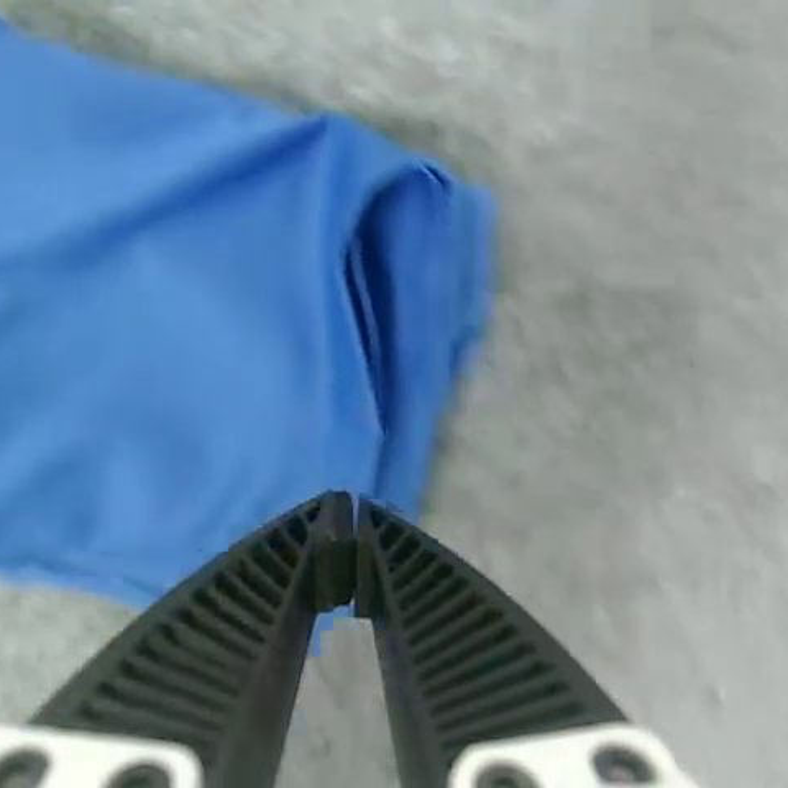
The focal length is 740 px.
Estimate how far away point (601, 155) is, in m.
0.254
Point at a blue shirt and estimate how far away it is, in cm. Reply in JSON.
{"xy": [138, 330], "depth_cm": 23.3}
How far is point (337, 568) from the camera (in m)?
0.122
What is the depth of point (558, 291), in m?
0.256
